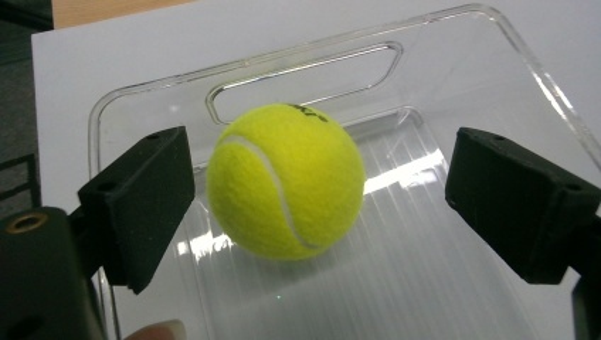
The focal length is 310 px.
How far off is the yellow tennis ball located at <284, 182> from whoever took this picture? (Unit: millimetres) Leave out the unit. 109
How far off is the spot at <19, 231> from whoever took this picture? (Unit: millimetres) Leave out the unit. 60
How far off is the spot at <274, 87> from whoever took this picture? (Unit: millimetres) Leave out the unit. 189
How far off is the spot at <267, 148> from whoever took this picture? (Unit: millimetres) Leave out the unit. 111
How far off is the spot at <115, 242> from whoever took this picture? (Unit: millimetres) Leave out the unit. 67
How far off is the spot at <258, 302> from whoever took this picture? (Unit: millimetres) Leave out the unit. 144
